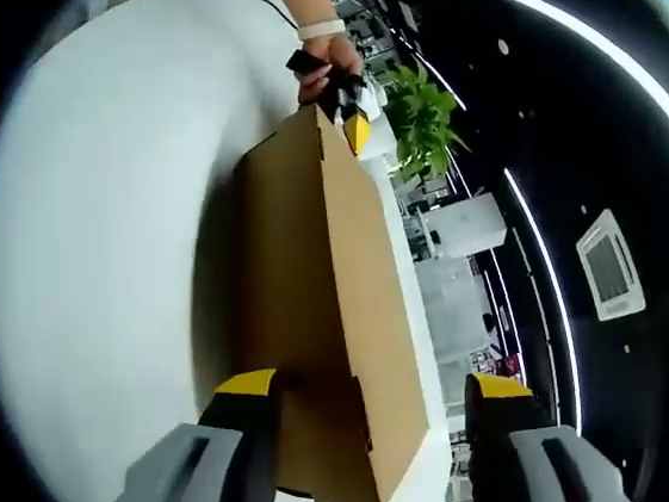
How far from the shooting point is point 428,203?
5142 mm

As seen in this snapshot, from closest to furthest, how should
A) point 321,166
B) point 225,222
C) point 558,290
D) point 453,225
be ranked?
point 321,166 < point 225,222 < point 558,290 < point 453,225

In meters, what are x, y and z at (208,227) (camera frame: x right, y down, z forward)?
(-0.103, -0.020, 0.184)

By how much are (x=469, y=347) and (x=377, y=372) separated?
1018mm

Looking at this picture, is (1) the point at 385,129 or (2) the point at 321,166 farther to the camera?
(1) the point at 385,129

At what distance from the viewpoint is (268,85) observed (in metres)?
0.347

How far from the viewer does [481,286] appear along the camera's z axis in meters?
4.942

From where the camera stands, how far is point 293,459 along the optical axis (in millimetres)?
109

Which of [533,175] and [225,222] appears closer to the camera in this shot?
[225,222]

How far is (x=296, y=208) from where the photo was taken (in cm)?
17.2

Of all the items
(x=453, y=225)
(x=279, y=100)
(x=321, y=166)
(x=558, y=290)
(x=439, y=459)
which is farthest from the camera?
(x=453, y=225)

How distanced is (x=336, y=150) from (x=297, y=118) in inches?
2.06

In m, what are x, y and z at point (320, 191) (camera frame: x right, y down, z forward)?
(-0.010, -0.040, 0.164)

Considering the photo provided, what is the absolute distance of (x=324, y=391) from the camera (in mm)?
116

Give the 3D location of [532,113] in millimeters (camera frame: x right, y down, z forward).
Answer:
(2455, -1849, 2109)

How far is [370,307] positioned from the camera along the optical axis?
0.547 feet

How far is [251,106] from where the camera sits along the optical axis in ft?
0.936

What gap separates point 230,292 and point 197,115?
175 mm

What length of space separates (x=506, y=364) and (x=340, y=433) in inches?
142.84

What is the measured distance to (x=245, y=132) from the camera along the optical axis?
0.261 meters

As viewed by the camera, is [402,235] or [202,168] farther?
[402,235]

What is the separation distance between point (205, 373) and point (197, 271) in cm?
7.2

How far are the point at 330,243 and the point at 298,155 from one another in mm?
90
